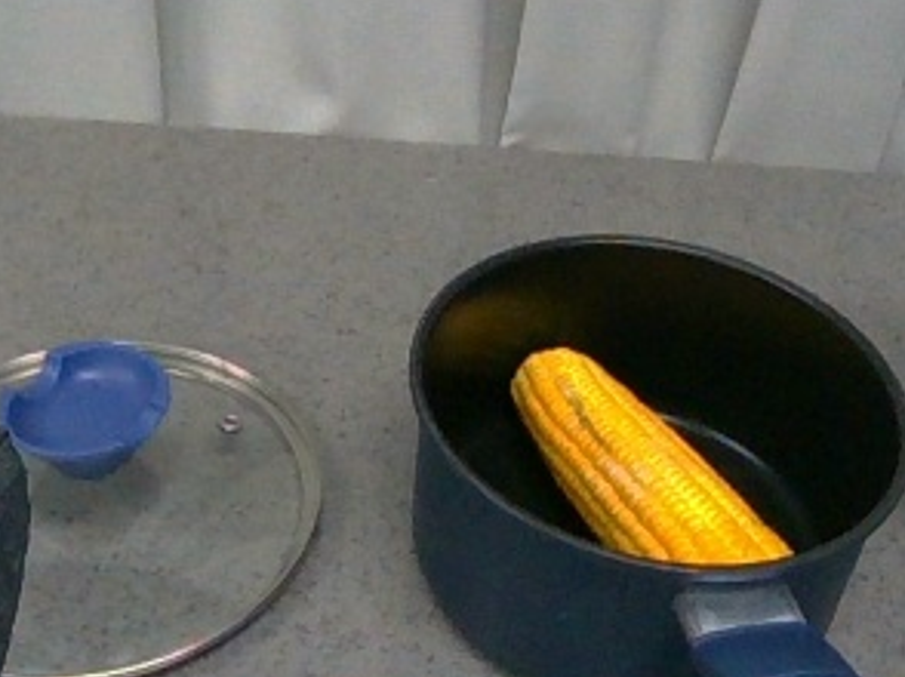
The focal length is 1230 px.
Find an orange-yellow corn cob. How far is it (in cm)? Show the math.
Pixel: (647, 493)
Edges: (590, 524), (679, 434)
Size in pixels = √((679 − 590)² + (524 − 434)²) = 127 px
Actual size ≈ 4.5 cm
Depth = focal length × actual size / size in pixels = 1230 × 4.5 / 127 = 43.6 cm
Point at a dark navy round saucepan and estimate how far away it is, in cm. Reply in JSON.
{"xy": [721, 346], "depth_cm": 48.6}
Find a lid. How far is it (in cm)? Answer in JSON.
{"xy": [155, 555], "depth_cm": 44.9}
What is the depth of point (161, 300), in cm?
58.0
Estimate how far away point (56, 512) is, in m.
0.46
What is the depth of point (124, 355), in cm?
45.8
